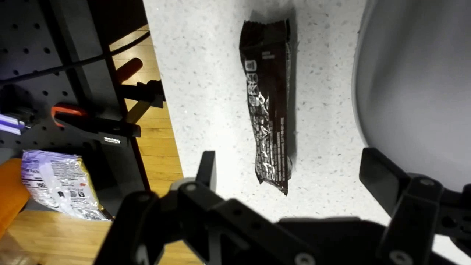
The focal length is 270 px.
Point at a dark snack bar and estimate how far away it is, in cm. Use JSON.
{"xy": [264, 45], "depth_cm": 17.1}
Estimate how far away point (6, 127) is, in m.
0.323
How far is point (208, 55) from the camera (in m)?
0.200
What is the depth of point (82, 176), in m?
0.356
